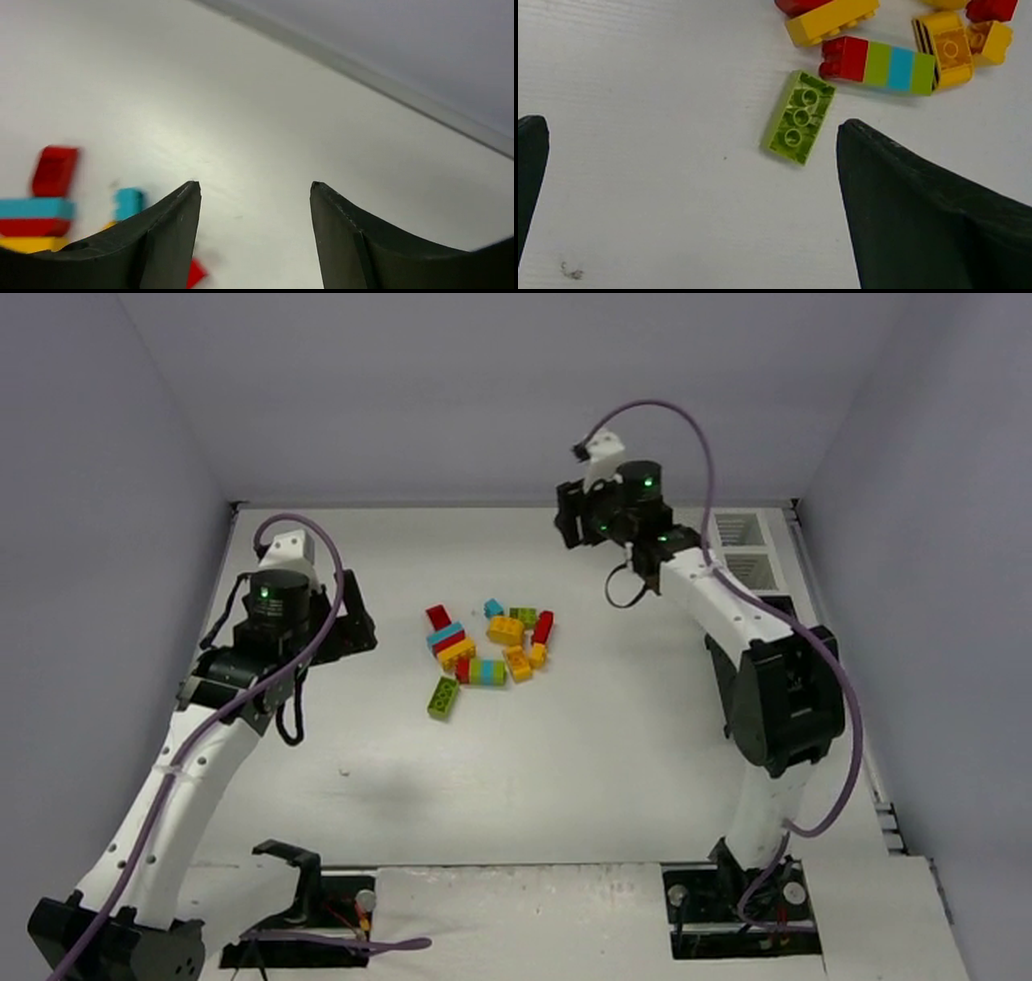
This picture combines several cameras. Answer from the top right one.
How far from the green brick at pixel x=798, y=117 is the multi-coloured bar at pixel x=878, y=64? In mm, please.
Approximately 71 mm
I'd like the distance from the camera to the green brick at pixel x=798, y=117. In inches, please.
Approximately 14.9 in
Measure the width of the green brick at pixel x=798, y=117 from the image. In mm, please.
Approximately 36 mm
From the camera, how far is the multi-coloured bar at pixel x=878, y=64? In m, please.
Approximately 0.372 m
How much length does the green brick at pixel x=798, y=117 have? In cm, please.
Approximately 6.4 cm
